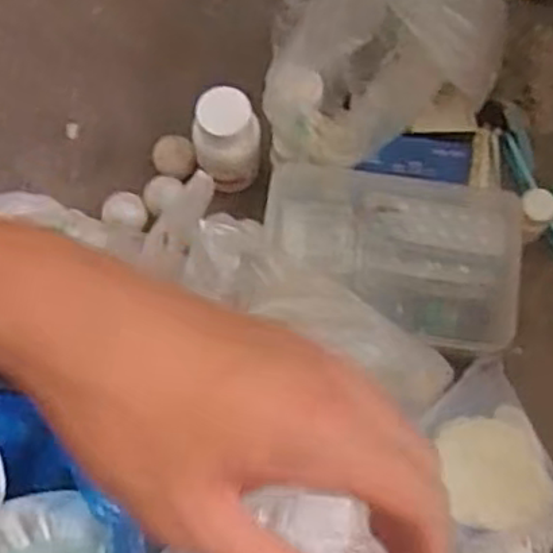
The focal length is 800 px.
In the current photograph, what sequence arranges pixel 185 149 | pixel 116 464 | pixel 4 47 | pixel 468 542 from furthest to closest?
pixel 4 47
pixel 185 149
pixel 468 542
pixel 116 464

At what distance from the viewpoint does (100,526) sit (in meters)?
0.486

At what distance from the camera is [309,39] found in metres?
0.529

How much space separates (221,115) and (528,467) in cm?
31.4

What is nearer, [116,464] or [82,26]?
[116,464]

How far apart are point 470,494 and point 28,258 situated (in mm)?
374

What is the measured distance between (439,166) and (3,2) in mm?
373

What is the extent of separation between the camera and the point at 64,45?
648mm

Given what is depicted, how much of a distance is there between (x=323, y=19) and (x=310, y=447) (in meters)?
0.355

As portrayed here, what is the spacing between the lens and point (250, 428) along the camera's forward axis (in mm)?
237

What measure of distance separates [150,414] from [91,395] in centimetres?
1.7

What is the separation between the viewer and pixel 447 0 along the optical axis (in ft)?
1.620

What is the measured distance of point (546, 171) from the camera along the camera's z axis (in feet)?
2.000

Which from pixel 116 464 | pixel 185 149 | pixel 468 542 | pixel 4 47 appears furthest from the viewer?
pixel 4 47

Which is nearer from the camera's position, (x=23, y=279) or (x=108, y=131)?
(x=23, y=279)

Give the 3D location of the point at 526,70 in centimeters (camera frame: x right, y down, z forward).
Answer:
(19.9, -16.3, 63.5)

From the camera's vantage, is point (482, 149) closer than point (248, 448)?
No

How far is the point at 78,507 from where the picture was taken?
1.613ft

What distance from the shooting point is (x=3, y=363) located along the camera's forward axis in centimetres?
23.2

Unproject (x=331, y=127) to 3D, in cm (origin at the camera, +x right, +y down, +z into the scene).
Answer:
(3.8, -10.2, 55.2)

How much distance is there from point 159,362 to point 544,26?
52.3 cm

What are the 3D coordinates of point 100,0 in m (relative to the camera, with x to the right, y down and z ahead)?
(-0.141, -0.221, 0.660)

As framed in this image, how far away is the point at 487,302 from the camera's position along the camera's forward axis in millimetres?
554
